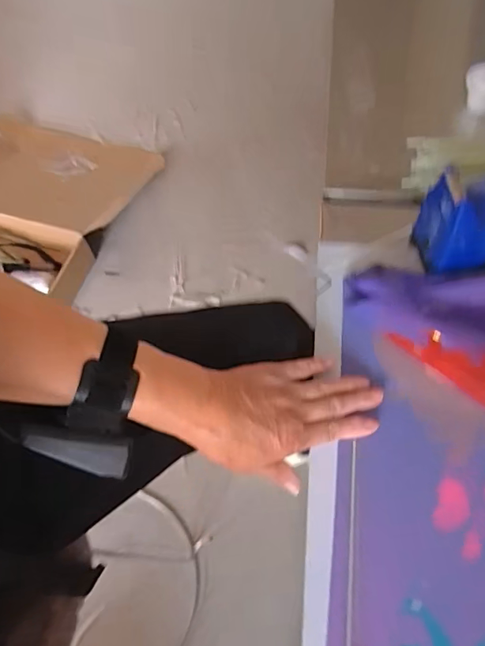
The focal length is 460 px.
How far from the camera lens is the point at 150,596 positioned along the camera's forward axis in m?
0.739

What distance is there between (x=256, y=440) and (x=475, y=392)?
7.81 inches

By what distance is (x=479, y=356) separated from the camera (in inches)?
14.91

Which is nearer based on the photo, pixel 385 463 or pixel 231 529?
pixel 385 463

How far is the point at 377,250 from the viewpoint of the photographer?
47.2 cm

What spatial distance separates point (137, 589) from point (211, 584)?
0.118 metres

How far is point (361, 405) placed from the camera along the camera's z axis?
0.396 metres

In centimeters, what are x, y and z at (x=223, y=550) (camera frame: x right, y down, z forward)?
(-3.1, 39.1, 76.7)

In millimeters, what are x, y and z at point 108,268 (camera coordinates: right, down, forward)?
(-288, -115, 1094)

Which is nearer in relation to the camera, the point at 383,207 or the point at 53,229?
the point at 383,207

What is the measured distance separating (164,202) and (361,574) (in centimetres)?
97.2

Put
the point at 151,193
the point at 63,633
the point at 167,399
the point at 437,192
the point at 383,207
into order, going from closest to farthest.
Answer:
1. the point at 167,399
2. the point at 63,633
3. the point at 437,192
4. the point at 383,207
5. the point at 151,193

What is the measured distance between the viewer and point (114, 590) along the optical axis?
74.5 cm

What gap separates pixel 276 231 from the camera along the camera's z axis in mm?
1090

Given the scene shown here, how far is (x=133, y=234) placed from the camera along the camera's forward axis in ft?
3.554

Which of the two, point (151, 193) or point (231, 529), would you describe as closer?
point (231, 529)

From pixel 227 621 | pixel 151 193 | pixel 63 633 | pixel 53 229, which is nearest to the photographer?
pixel 63 633

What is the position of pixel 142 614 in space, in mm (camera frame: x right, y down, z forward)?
(-161, 472, 728)

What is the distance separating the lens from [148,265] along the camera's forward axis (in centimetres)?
110.0

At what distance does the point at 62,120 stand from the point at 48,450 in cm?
129.2

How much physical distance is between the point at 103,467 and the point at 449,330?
0.304 meters

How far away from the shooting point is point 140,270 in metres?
1.100

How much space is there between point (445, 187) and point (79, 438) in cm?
36.7
